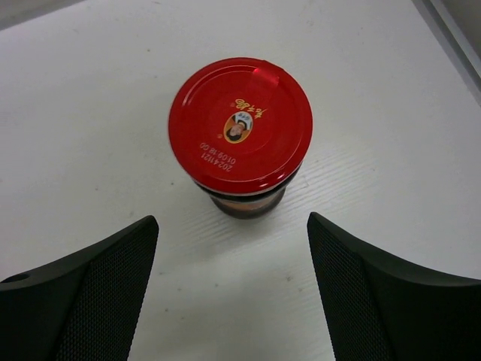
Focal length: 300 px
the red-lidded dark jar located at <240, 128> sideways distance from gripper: 0.005 metres to the right.
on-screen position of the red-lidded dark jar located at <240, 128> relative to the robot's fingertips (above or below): Above.
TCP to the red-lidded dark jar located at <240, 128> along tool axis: 0.022 metres.
